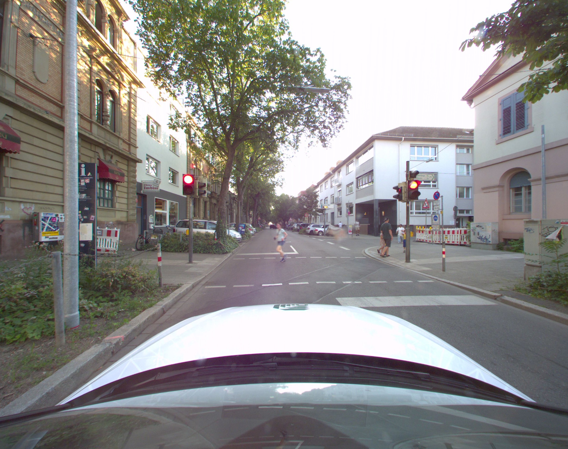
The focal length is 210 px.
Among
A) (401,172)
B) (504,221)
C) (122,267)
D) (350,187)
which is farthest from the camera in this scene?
(350,187)

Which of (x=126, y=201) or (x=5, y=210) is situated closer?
(x=5, y=210)

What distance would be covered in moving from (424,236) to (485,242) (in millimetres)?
6808

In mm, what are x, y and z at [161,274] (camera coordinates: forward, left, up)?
(4802, 2850, -1149)

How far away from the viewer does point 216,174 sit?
11438 millimetres

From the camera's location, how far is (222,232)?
37.6ft

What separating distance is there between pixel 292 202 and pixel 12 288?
63.0 metres

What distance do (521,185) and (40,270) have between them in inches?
674

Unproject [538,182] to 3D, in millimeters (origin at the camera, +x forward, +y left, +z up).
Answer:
(9242, -10892, 1761)

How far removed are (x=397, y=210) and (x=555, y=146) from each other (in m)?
14.8

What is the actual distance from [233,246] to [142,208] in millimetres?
7839

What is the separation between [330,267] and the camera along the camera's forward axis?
7118 mm

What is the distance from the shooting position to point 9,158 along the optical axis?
6881 mm

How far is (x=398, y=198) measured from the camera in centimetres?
854

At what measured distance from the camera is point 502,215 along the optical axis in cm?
1080

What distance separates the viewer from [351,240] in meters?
17.6

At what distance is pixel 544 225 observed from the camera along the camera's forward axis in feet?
15.9

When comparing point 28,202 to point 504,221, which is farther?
point 504,221

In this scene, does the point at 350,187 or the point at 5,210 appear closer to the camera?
the point at 5,210

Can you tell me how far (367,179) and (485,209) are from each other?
1464 centimetres

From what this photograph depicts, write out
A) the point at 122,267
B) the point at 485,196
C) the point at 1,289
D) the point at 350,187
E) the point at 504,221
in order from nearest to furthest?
the point at 1,289 < the point at 122,267 < the point at 504,221 < the point at 485,196 < the point at 350,187

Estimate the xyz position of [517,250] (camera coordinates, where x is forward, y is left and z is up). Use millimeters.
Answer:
(4314, -4668, -537)

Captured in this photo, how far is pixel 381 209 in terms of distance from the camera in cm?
2655
